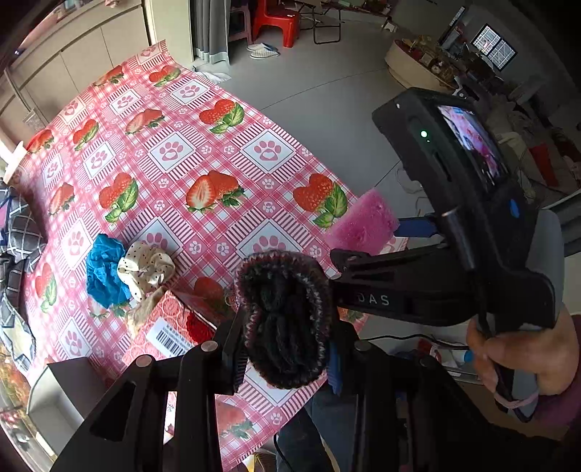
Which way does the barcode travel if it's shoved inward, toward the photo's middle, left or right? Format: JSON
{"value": "right"}

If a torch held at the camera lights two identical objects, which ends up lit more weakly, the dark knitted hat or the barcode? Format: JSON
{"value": "the barcode"}

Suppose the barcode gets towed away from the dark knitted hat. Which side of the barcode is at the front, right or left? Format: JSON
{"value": "left"}

